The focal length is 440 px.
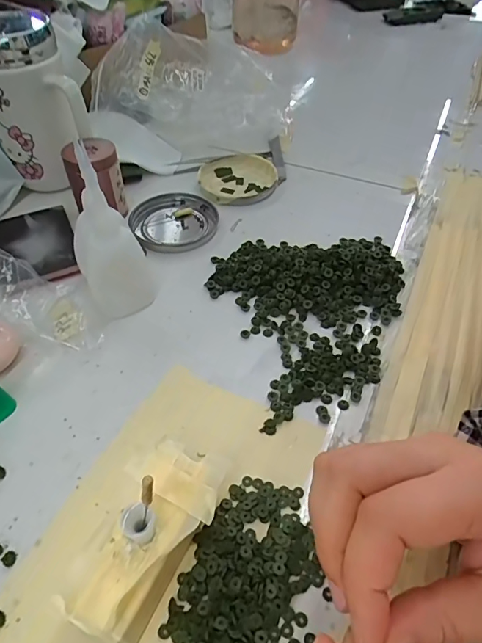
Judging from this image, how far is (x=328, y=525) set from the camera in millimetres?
163

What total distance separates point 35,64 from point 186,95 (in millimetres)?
171

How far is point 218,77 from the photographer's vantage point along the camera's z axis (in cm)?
50.1

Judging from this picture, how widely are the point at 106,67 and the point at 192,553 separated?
0.465m

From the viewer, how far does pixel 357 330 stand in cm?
32.3

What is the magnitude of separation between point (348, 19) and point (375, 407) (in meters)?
1.048

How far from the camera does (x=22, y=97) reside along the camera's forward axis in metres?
0.380

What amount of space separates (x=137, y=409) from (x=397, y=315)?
198 millimetres

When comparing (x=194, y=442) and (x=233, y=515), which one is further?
(x=194, y=442)

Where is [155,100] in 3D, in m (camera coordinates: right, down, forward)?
(-0.091, -0.238, 0.474)

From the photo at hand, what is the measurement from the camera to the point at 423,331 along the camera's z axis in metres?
0.316

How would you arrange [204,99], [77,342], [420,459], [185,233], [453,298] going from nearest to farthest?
[420,459], [77,342], [453,298], [185,233], [204,99]

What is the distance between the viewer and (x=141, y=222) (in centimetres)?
40.8

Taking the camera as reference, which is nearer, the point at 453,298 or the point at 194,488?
the point at 194,488

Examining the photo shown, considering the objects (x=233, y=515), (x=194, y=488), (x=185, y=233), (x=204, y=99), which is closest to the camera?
(x=194, y=488)

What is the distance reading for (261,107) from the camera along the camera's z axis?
0.517 meters

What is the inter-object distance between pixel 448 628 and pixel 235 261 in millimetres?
278

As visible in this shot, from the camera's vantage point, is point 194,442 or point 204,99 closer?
point 194,442

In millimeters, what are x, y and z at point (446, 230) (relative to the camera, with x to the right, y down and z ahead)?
(183, -81, 393)

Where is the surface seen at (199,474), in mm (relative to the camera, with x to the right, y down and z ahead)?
(-21, 75, 221)

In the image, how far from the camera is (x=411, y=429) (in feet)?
0.874

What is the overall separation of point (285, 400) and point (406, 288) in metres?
0.142

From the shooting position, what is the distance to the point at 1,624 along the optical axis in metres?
0.207
